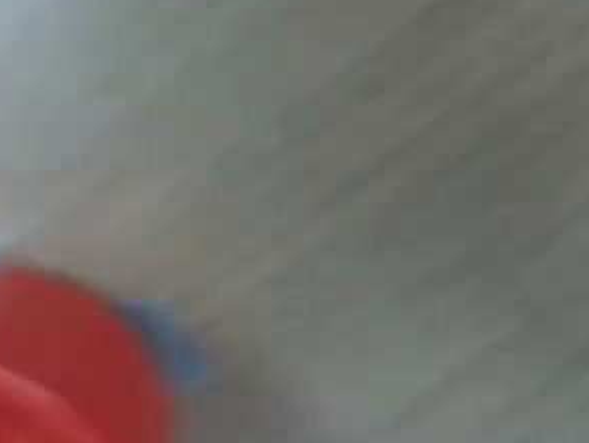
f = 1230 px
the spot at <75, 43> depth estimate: 27.5 centimeters
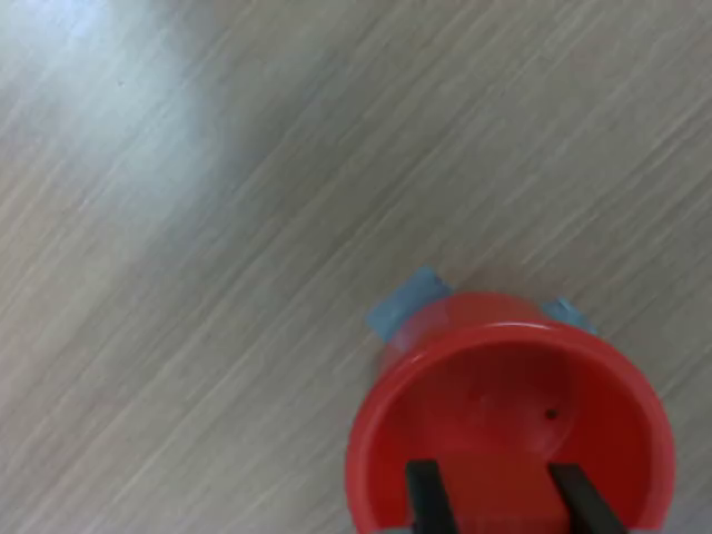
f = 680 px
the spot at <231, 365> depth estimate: 27.6 centimeters
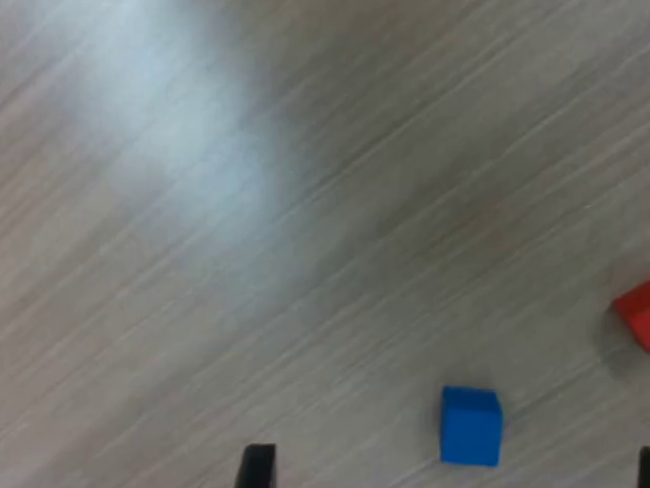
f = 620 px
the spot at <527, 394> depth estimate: 29.9 centimeters
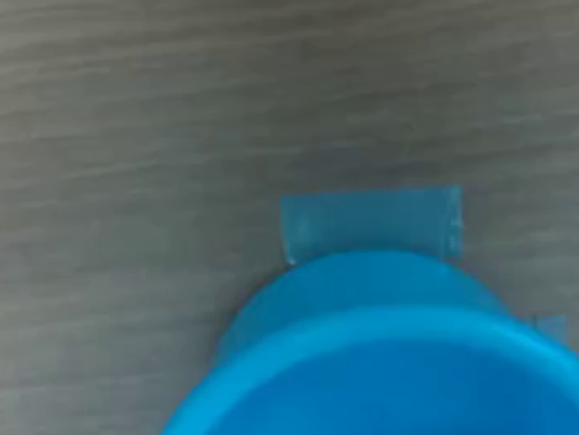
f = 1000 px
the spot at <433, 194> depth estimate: 24.3 centimeters
